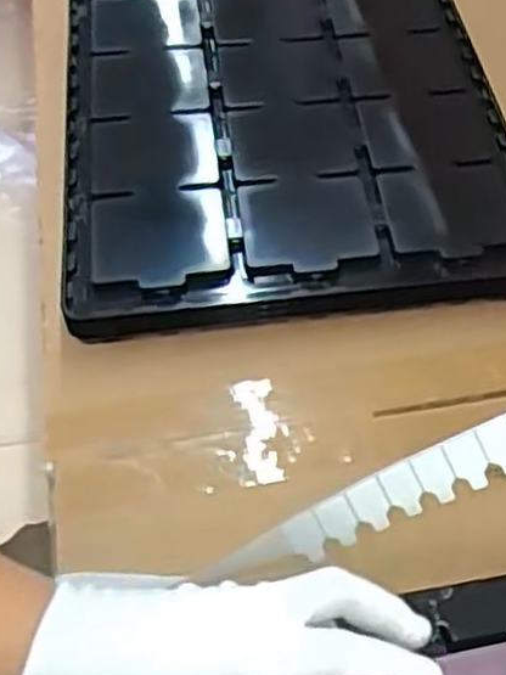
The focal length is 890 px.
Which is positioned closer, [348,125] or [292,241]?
[292,241]

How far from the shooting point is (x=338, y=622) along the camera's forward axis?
14.40 inches

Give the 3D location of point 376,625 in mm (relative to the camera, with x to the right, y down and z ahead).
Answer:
(51, 116, 374)

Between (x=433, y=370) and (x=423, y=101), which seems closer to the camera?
(x=433, y=370)

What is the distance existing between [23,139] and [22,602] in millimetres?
1440

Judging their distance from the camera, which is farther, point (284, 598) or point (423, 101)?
point (423, 101)

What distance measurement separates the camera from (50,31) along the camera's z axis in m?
0.844

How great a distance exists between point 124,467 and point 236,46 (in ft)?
1.226

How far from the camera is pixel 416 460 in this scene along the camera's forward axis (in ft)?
1.614

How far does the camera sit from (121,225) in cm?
63.8

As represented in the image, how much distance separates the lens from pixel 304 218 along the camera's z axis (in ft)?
2.098

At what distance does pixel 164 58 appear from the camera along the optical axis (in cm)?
73.4

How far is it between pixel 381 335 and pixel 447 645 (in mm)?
259

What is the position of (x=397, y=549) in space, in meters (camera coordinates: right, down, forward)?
(0.084, 0.121, 0.526)

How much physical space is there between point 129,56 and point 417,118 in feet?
0.812

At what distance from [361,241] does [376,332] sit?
66 millimetres

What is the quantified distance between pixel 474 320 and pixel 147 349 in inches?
9.19

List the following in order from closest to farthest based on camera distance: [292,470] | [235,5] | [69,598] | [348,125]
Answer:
1. [69,598]
2. [292,470]
3. [348,125]
4. [235,5]

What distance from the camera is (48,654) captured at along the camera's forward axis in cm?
34.9

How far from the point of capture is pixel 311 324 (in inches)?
24.90

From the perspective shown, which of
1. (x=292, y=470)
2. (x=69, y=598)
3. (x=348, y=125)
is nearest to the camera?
(x=69, y=598)

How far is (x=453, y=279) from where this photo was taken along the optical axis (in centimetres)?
61.0

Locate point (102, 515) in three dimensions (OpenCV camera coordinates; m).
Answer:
(-0.092, 0.108, 0.571)
